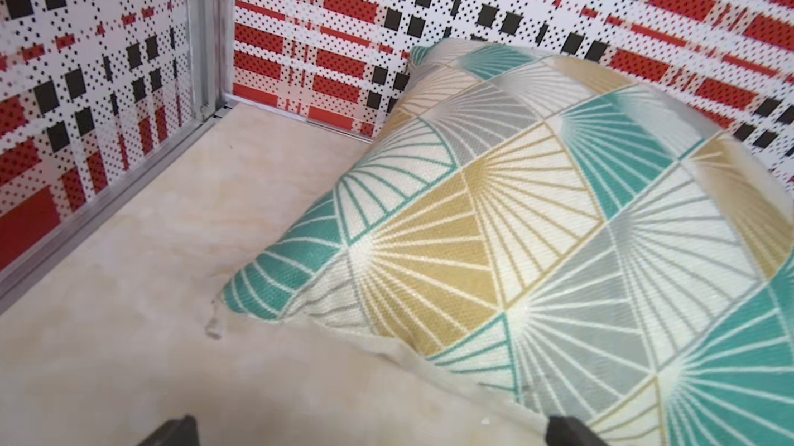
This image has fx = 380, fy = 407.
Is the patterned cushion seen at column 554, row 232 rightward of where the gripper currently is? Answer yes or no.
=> yes
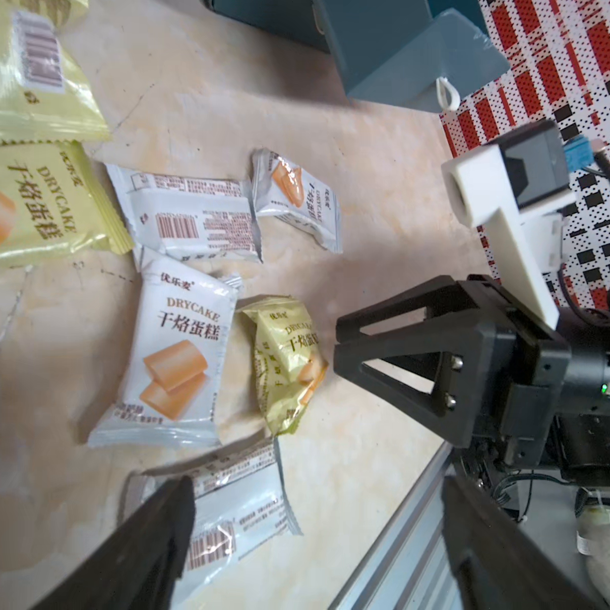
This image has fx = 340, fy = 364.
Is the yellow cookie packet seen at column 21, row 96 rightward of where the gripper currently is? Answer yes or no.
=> no
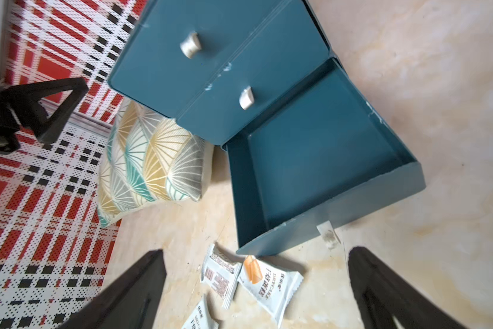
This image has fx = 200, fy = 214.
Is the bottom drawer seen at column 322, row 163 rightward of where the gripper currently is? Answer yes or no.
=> yes
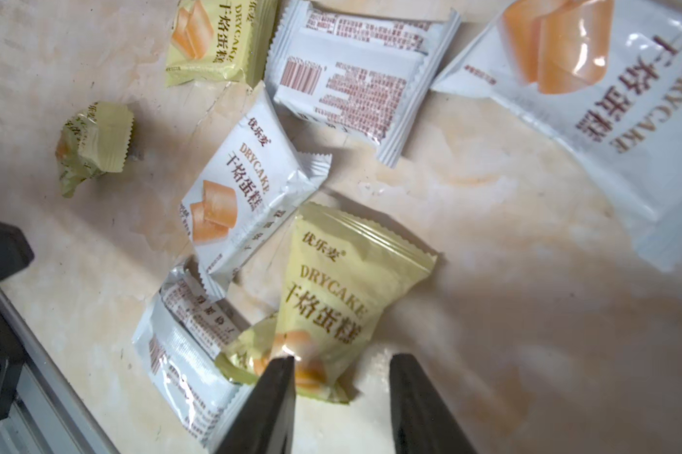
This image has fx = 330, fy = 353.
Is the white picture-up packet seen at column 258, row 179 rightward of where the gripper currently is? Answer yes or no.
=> no
